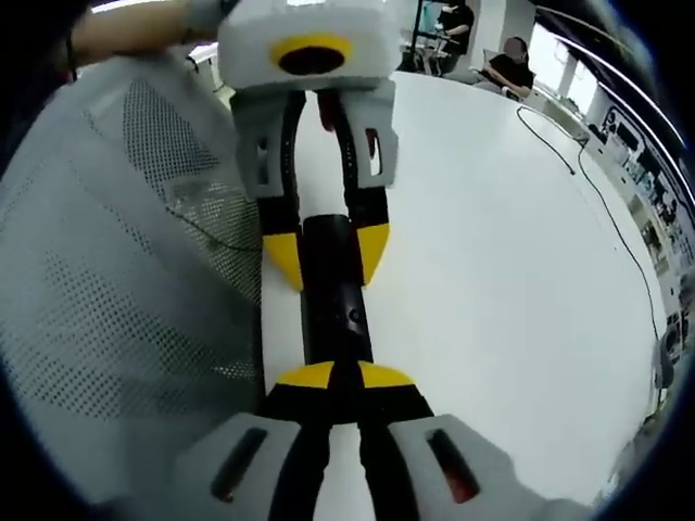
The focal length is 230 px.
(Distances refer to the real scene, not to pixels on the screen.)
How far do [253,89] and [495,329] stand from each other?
0.728 feet

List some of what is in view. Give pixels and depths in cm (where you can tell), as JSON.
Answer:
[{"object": "thin cable", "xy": [609, 213]}, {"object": "remote", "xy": [331, 293], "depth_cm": 14.1}, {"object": "table", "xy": [488, 271], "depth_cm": 17.0}, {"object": "mesh", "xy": [119, 271]}]

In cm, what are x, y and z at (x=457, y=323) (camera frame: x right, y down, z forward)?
(8.2, 4.8, 14.9)

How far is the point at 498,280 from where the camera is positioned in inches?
6.52

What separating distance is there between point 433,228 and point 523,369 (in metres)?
0.149

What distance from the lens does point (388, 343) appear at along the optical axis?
143 mm

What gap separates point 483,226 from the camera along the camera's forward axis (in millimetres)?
195

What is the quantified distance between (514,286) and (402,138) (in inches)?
9.01

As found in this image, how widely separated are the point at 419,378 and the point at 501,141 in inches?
16.19

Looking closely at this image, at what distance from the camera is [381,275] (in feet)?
0.555

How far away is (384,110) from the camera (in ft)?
0.333

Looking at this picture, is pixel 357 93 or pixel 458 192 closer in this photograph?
pixel 357 93

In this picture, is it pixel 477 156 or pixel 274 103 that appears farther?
pixel 477 156

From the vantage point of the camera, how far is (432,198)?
212 mm

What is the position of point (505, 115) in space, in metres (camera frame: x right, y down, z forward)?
(0.423, -0.380, 0.400)

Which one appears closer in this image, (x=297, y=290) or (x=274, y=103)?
(x=274, y=103)

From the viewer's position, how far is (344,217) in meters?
0.176

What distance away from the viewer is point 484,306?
154 mm
